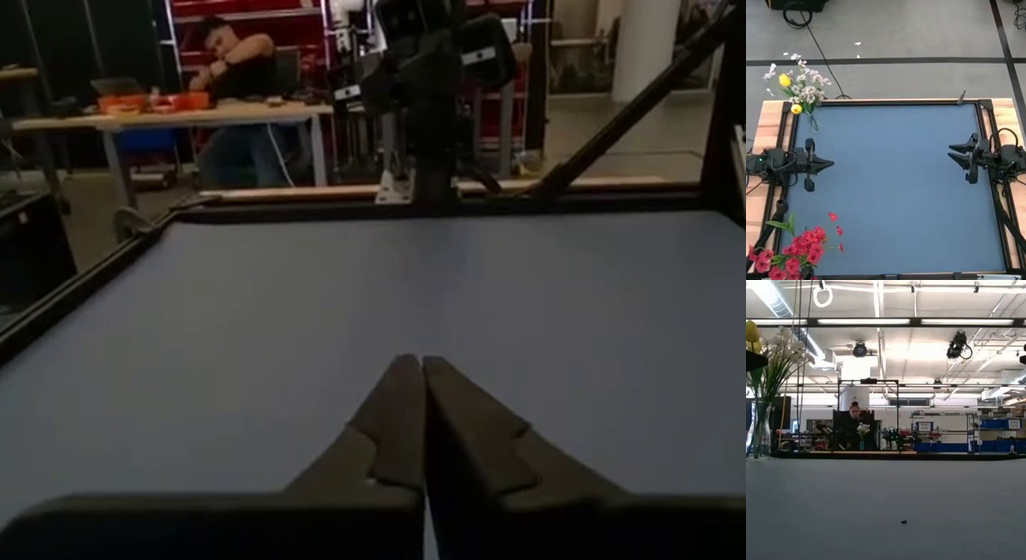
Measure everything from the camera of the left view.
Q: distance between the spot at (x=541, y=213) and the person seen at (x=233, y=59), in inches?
I'd say 113.9 inches.
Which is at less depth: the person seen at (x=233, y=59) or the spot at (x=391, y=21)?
The spot at (x=391, y=21) is nearer the lens.
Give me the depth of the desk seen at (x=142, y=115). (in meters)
2.856 meters.
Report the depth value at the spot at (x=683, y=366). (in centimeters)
Roughly 38.8 centimeters.
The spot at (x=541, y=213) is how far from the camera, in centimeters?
Estimated at 72.7 centimeters.
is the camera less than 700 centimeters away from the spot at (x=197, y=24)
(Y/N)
Y
